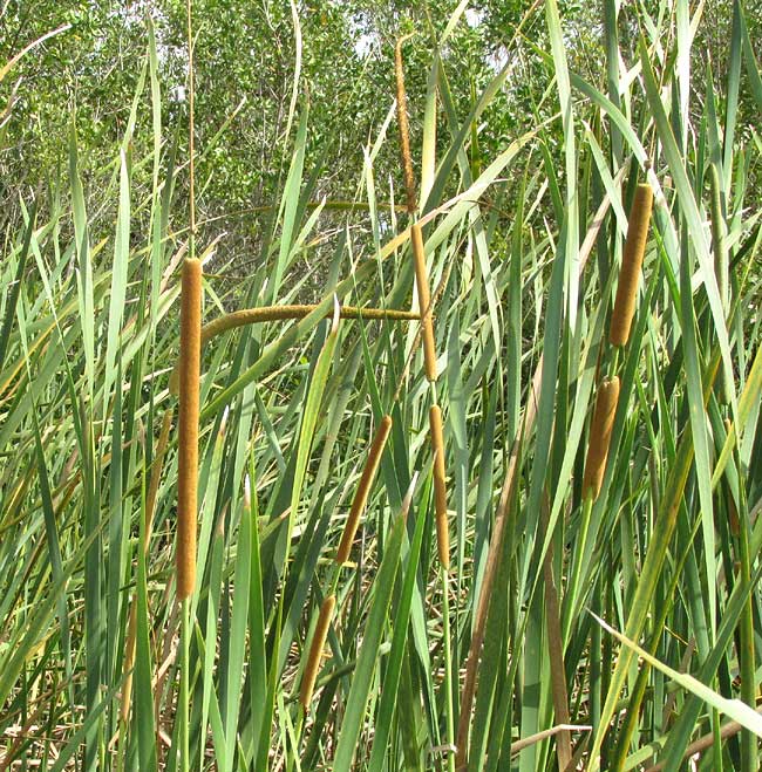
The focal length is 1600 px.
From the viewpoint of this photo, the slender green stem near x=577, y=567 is 1.3m away.
